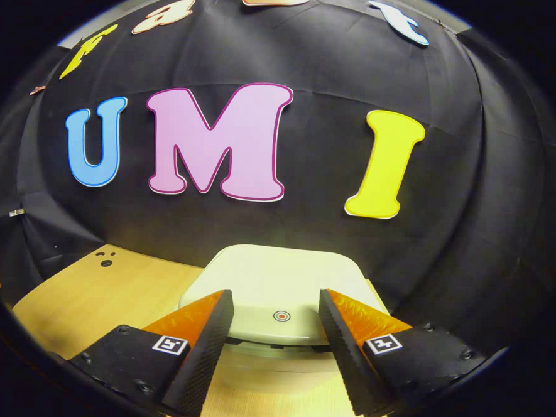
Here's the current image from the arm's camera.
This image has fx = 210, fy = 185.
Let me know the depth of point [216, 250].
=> Close to 55.0 centimeters.
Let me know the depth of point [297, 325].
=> Close to 13.4 centimeters.
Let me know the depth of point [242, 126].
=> Close to 37.4 centimeters.
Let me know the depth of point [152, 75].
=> Close to 31.2 centimeters.
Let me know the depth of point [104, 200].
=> Close to 47.3 centimeters.
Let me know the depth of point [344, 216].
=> Close to 46.8 centimeters.
